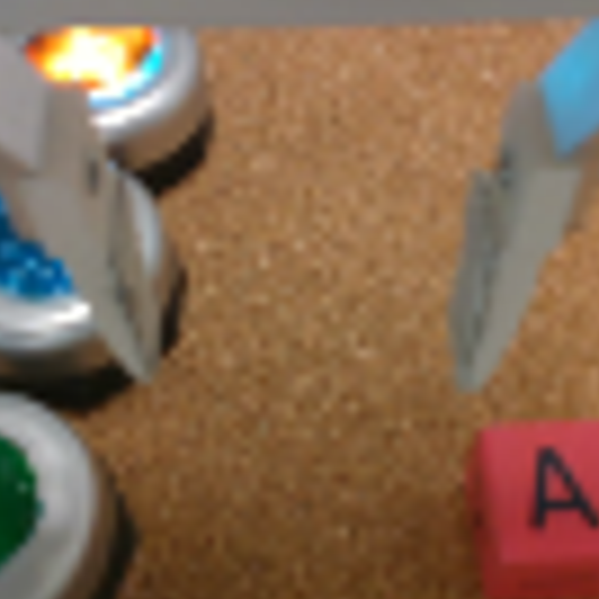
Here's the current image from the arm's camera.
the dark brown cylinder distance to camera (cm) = No dark brown cylinder visible
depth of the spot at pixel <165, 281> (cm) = 27.1
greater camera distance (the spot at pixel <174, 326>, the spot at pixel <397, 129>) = spot at pixel <397, 129>
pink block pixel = <549, 505>
